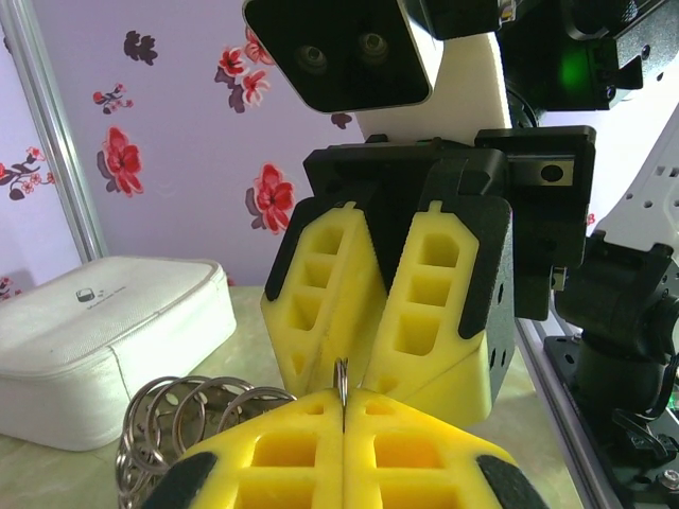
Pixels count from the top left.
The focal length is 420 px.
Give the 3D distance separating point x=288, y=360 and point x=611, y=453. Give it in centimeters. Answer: 33 cm
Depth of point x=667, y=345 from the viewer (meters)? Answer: 0.30 m
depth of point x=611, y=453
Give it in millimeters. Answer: 321 mm
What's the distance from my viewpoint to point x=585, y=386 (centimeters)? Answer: 37 cm
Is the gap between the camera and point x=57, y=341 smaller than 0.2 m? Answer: no
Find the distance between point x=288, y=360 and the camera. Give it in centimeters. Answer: 11 cm
